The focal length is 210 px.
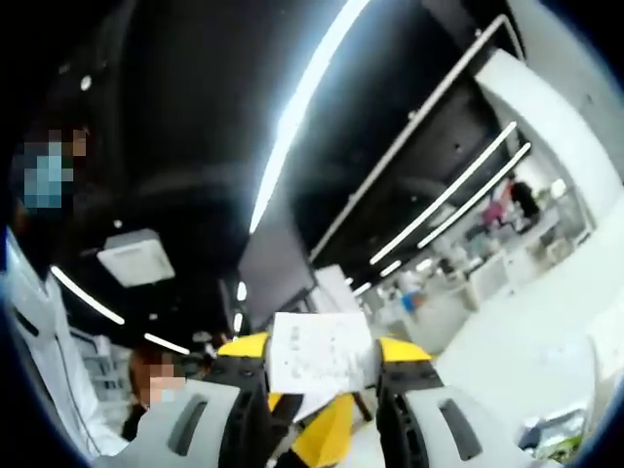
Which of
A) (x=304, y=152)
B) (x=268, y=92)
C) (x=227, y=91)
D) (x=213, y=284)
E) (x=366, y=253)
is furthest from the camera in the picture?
(x=366, y=253)

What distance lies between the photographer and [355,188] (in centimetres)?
328.8

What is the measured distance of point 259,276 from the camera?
863 mm

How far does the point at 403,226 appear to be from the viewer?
4.98m

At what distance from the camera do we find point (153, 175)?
164.4 centimetres

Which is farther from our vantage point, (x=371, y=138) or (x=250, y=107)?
(x=371, y=138)

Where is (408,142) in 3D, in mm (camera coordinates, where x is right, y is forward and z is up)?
(1248, 2641, 1503)

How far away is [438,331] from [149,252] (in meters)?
3.75

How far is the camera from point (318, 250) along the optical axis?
4.48 metres

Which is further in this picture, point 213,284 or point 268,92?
point 213,284

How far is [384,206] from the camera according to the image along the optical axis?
3.95 m

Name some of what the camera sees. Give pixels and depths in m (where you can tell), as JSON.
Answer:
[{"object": "person", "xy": [156, 380]}, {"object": "white sleeve", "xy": [34, 352]}, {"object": "white printed card", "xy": [320, 353], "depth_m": 0.115}]

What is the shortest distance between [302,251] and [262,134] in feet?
6.37

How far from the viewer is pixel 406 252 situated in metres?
5.37

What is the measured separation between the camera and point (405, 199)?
157.09 inches

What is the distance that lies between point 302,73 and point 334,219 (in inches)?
104.80

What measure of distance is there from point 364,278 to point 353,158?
3.55 meters

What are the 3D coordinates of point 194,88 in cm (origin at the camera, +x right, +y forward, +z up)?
(-118.1, 120.1, 142.1)
